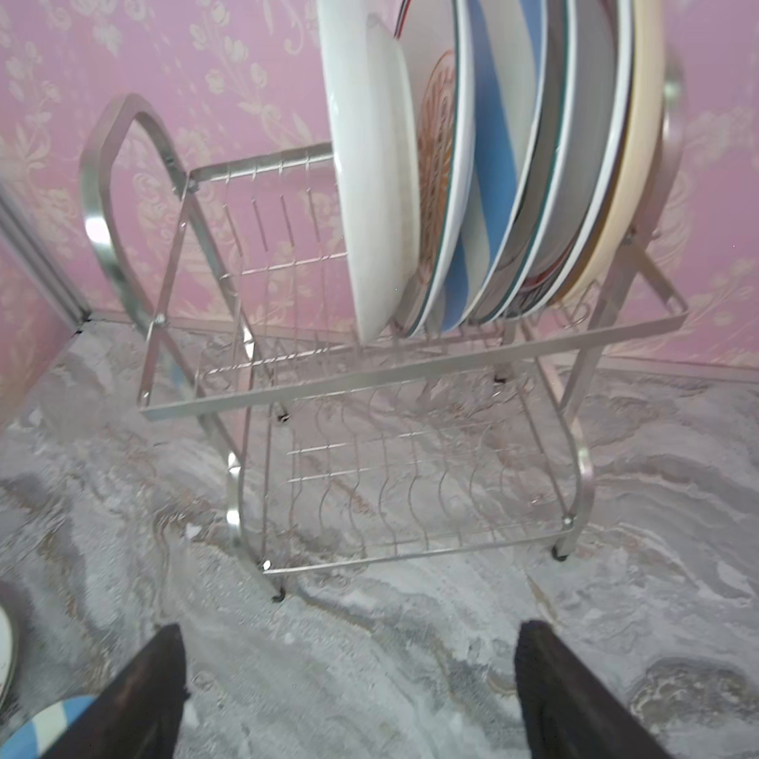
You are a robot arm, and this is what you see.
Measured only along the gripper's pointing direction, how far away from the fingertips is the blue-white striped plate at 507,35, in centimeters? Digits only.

19.3

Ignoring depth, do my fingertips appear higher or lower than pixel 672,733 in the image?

higher

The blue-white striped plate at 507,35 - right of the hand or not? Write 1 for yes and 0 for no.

1

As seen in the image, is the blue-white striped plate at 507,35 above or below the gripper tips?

above

